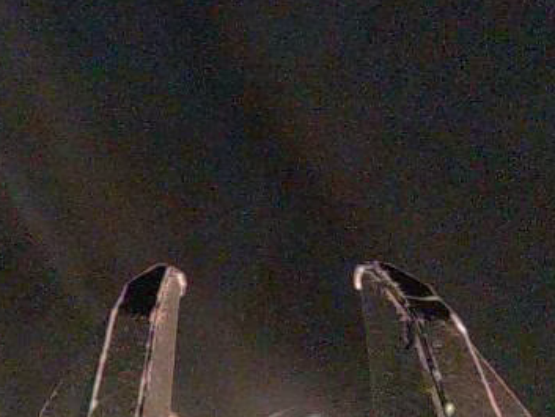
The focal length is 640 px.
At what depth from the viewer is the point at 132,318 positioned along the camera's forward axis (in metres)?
0.09

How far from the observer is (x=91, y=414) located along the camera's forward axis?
73 mm

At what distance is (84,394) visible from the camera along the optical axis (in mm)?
75

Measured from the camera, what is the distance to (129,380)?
0.08m

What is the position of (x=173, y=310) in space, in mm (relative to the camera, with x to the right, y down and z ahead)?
(-17, 17, 103)

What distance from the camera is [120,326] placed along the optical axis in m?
0.09

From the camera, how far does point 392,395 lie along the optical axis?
9.1 cm

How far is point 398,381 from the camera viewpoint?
90 millimetres

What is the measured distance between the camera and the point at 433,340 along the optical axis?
85 millimetres

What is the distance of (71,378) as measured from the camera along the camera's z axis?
79 mm
